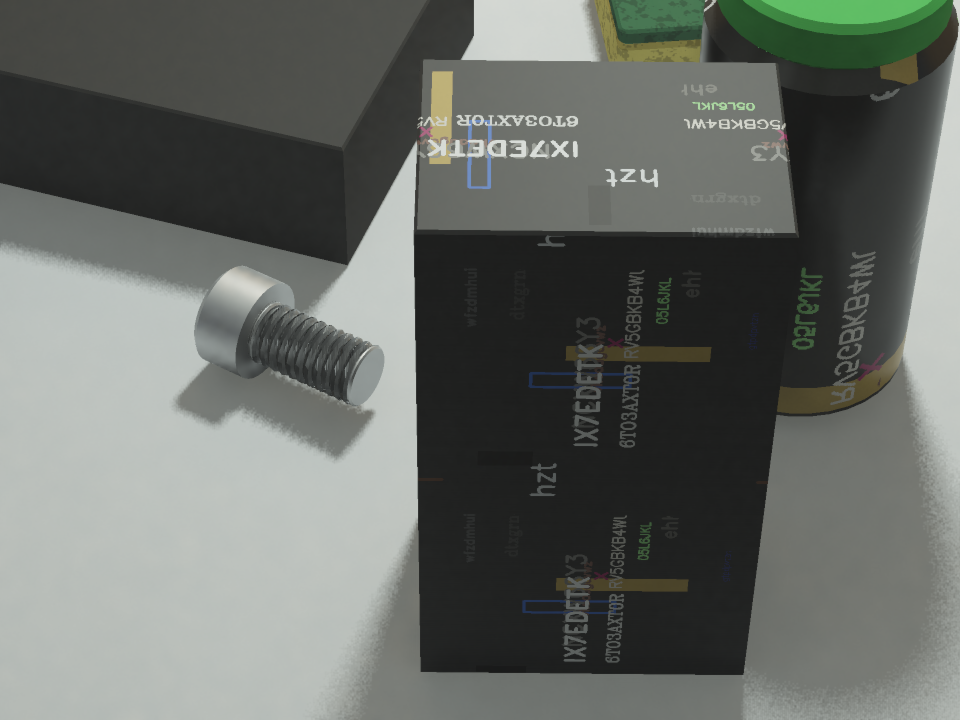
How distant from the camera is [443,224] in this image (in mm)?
588

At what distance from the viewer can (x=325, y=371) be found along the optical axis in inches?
29.75

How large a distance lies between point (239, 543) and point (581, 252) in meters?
0.187

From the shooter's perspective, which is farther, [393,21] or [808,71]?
[393,21]

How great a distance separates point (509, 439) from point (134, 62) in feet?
0.785

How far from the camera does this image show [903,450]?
29.98 inches

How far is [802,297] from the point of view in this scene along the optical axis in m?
0.728

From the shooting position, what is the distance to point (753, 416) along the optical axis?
0.629 metres

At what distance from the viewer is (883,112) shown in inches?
26.89

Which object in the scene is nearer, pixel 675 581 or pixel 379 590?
pixel 675 581

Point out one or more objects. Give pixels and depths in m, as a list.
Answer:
- bolt [281,338]: 0.760 m

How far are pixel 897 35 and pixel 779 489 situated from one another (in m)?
0.148

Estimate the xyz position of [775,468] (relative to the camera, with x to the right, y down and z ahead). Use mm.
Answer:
(87, 32, 756)

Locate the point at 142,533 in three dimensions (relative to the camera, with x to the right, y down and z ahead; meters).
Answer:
(-0.097, 0.050, 0.736)

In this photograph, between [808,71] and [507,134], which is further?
[808,71]

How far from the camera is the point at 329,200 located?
0.798 metres

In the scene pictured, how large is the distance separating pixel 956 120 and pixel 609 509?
27.8 centimetres

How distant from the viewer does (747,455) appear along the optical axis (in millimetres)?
639
